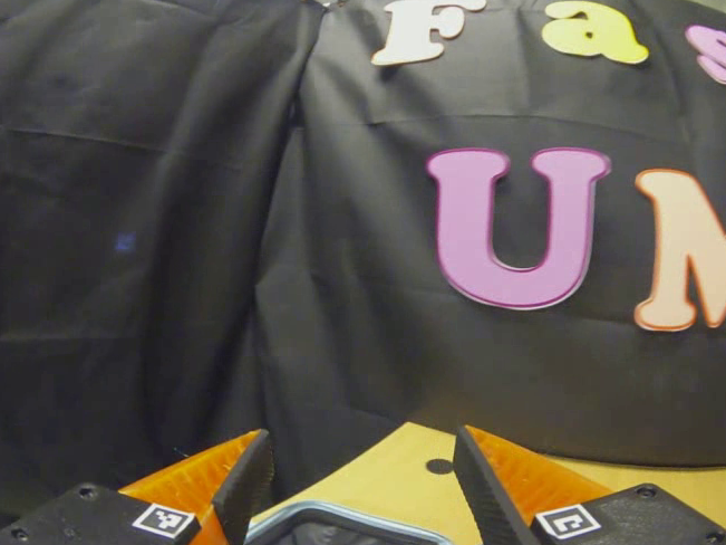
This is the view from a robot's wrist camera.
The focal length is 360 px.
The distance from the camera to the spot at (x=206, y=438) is 72 centimeters.
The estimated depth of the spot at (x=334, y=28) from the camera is 72 centimeters.
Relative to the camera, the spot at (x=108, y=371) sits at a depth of 53 centimeters.
